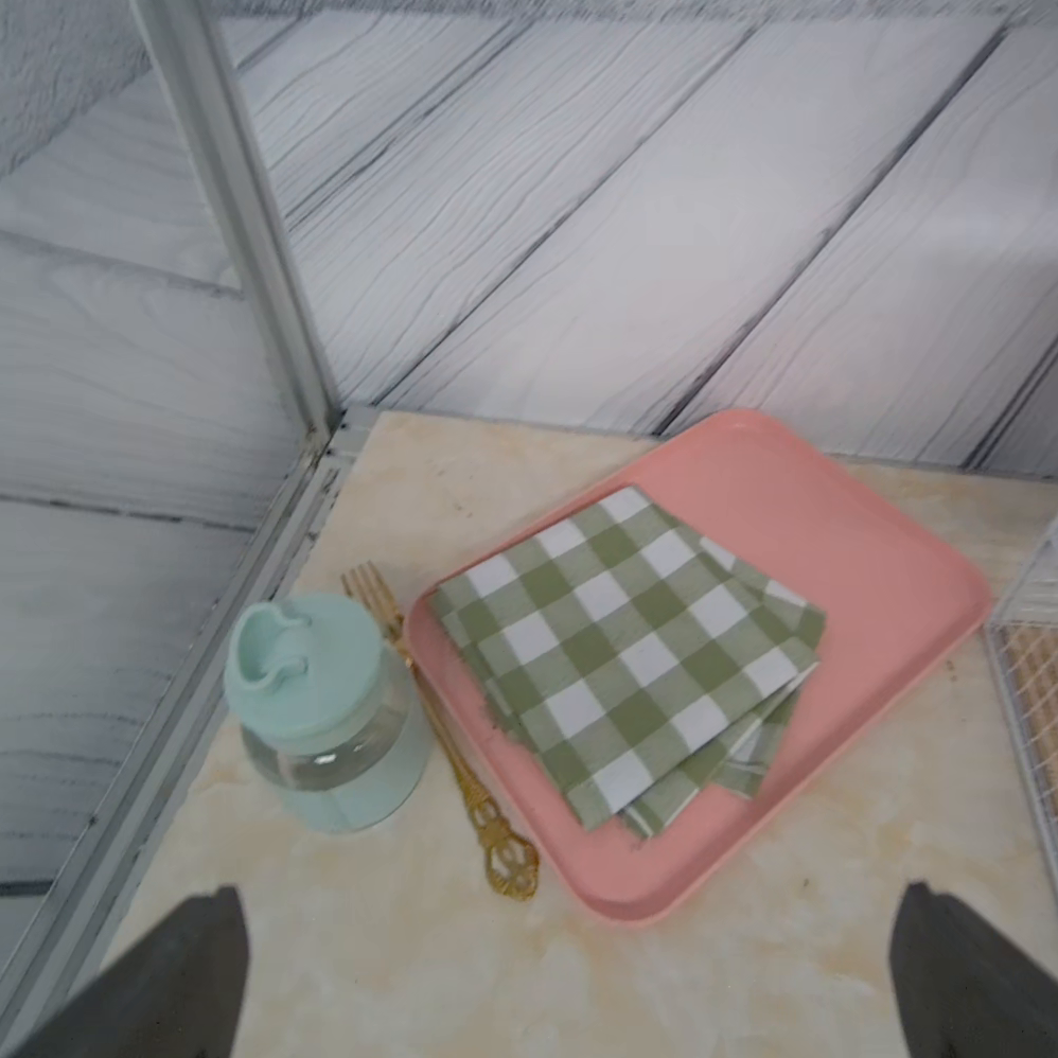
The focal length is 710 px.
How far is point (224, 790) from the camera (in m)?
0.37
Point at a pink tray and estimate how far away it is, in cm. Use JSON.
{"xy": [740, 477], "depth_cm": 49.4}
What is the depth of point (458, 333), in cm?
50.0
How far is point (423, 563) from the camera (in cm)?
46.6
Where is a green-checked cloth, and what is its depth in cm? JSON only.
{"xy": [634, 645], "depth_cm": 40.0}
